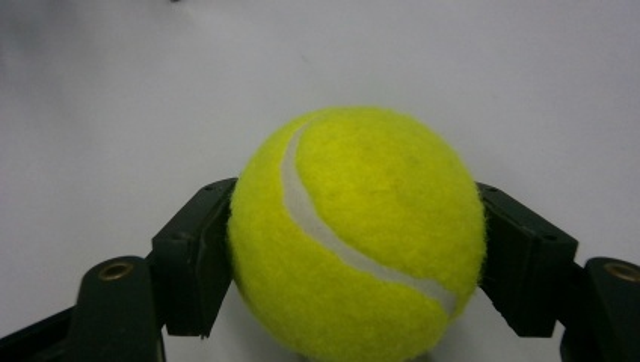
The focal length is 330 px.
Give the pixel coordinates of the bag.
not in this picture
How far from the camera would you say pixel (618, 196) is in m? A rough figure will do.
~0.13 metres
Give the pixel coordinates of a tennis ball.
(358, 236)
